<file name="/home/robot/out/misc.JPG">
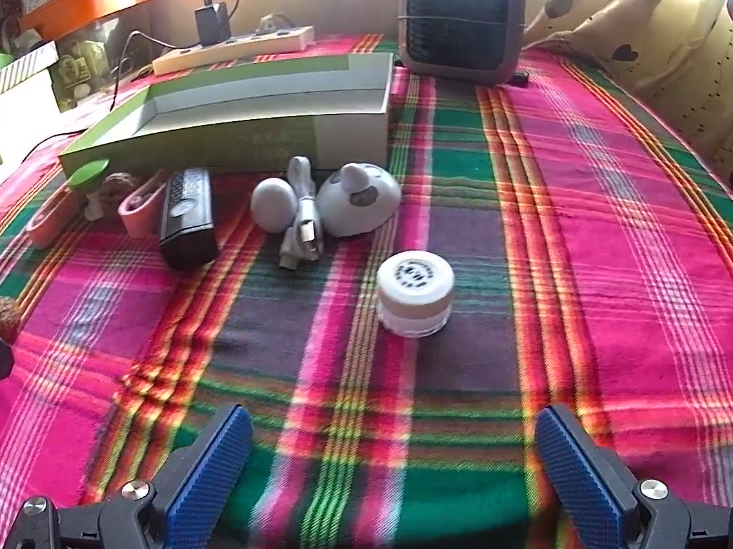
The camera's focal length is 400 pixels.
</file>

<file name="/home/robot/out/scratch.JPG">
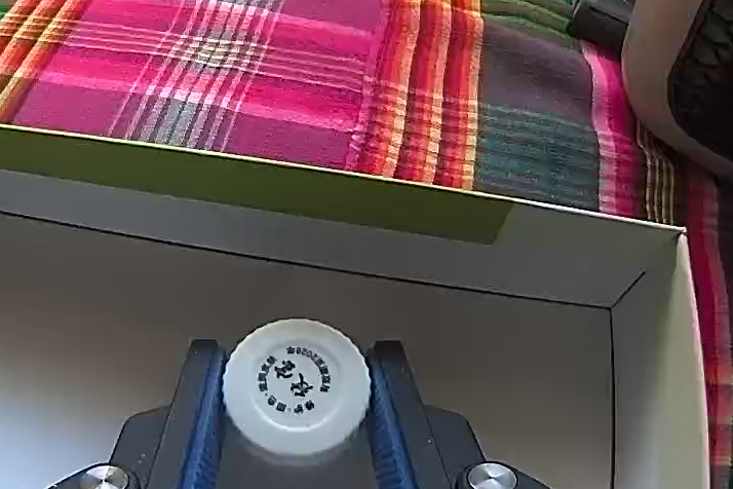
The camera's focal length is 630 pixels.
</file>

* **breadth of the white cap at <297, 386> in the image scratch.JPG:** 26mm
